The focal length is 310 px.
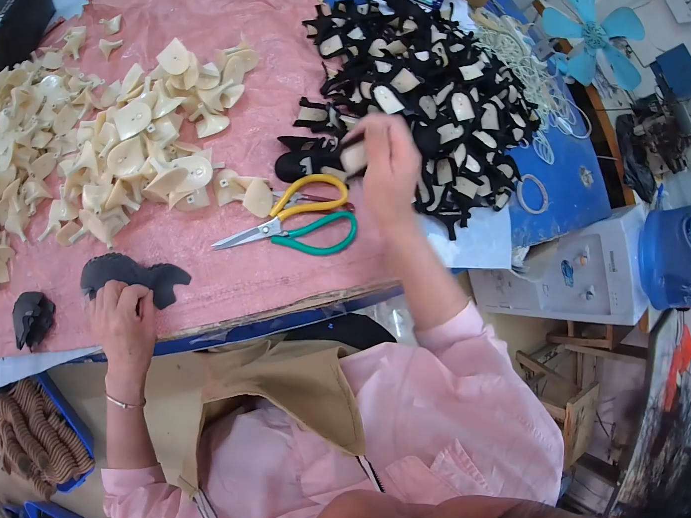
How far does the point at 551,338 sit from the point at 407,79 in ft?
5.027

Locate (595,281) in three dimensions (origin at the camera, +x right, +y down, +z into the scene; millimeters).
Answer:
(662, 55, 605)

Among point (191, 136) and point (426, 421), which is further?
point (191, 136)

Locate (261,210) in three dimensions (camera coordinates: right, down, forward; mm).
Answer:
(-105, -61, 371)

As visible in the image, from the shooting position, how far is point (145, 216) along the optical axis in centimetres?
36.0

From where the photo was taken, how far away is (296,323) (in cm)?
48.7

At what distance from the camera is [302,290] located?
1.326ft

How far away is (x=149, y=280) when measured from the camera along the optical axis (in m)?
0.331

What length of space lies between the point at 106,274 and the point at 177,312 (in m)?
0.111

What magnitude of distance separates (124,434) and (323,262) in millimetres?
349

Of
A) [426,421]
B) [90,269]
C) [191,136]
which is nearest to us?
[426,421]

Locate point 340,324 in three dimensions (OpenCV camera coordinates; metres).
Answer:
(-0.008, 0.110, 0.507)

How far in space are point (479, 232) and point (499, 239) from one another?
4.9 cm

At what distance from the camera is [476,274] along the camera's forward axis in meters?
1.118

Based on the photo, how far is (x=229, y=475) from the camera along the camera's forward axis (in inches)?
7.91

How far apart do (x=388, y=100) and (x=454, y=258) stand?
0.253 meters

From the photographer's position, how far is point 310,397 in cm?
27.5

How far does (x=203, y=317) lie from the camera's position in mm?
370

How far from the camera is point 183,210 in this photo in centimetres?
37.0

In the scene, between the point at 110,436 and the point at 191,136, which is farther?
the point at 191,136

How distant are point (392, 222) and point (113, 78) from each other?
50.8 centimetres

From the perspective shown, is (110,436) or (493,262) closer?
(110,436)

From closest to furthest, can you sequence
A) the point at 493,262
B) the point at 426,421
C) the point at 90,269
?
the point at 426,421 → the point at 90,269 → the point at 493,262
